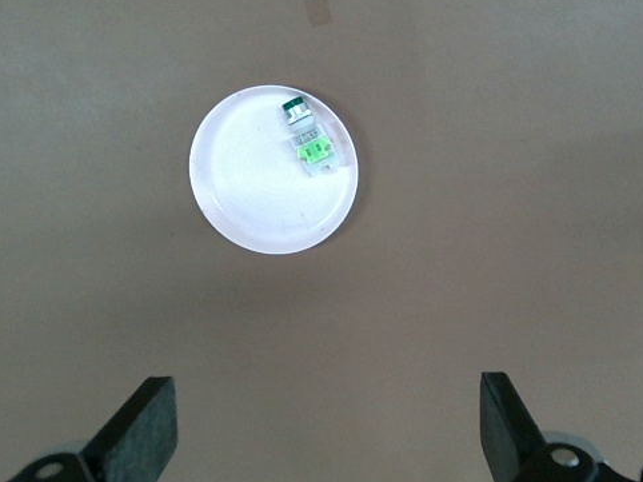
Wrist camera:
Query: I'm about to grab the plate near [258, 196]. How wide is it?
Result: Maybe 18.5 cm.
